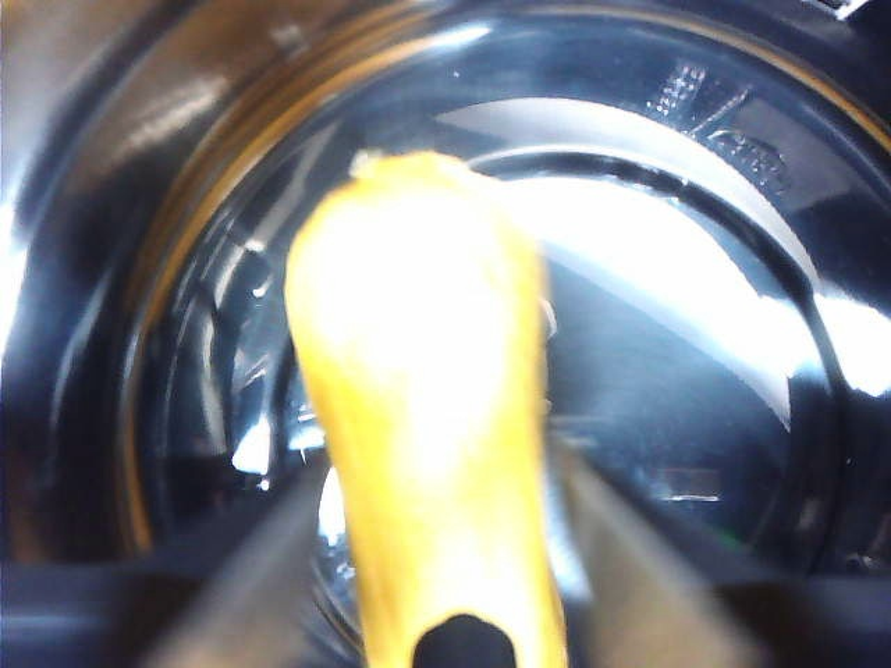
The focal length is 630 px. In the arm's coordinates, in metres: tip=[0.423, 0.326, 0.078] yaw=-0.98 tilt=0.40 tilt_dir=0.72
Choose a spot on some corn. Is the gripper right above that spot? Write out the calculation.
Corn: pixel (419, 391)
Where the gripper would land: (455, 453)
Error right in the picture ≈ -0.004 m
Error up in the picture ≈ 0.015 m
Picture right, in the arm's axes = (cos(yaw), sin(yaw)) = (cos(-0.98), sin(-0.98)) = (0.557, -0.830)
Picture up, in the arm's axes = (-sin(yaw), cos(yaw)) = (0.830, 0.557)
Move = error right × picture right + error up × picture up = -0.004 × (0.557, -0.830) + 0.015 × (0.830, 0.557) = (0.010, 0.012) m
Goal = tip + move = (0.423, 0.326) + (0.010, 0.012) = (0.433, 0.338) m
Length of the move = √(0.010² + 0.012²) = 0.016 m
Lined up (within 0.02 m)? 0.016 < 0.02, so yes
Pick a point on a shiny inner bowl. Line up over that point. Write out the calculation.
Shiny inner bowl: pixel (696, 350)
Where the gripper would land: (455, 453)
Error right in the picture ≈ 0.058 m
Error up in the picture ≈ 0.022 m
Picture right, in the arm's axes = (cos(yaw), sin(yaw)) = (cos(-0.98), sin(-0.98)) = (0.557, -0.830)
Picture up, in the arm's axes = (-sin(yaw), cos(yaw)) = (0.830, 0.557)
Move = error right × picture right + error up × picture up = 0.058 × (0.557, -0.830) + 0.022 × (0.830, 0.557) = (0.051, -0.036) m
Goal = tip + move = (0.423, 0.326) + (0.051, -0.036) = (0.474, 0.290) m
Length of the move = √(0.051² + (-0.036)²) = 0.062 m
Already lined up (within 0.02 m)? 0.062 ≥ 0.02, so no
